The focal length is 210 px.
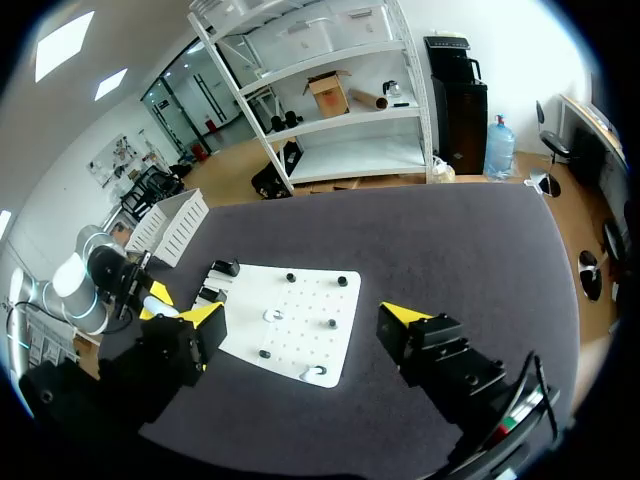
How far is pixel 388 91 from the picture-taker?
111.5 cm

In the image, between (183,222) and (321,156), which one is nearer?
(183,222)

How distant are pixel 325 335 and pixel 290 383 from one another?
0.263 feet

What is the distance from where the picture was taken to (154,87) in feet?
8.962

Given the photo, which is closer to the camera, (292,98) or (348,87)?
(348,87)

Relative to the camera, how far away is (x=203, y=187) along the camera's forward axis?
9.531ft

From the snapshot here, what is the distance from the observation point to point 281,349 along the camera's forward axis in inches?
9.77

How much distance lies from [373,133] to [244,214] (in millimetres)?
1592

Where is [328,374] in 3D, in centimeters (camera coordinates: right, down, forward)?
(2.4, 16.6, 20.7)

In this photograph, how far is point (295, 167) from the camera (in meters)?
1.808

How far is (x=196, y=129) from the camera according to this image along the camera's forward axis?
11.728 feet

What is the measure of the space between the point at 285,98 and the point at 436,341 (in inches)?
75.38

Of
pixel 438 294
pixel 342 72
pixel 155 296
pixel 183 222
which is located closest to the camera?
pixel 438 294

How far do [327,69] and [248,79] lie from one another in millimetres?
2044

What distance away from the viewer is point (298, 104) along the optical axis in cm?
155.6

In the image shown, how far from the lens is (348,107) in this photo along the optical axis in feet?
3.750

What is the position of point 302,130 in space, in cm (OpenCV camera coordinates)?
(-3.4, -69.2, 131.0)

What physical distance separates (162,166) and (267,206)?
4745 millimetres

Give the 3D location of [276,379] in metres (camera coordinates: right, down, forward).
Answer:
(-0.041, 0.192, 0.227)

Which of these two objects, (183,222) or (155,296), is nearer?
(155,296)

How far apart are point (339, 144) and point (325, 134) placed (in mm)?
161

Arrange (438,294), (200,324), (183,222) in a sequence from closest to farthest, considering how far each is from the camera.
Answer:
(200,324) < (438,294) < (183,222)

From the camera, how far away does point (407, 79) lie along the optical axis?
113.5cm
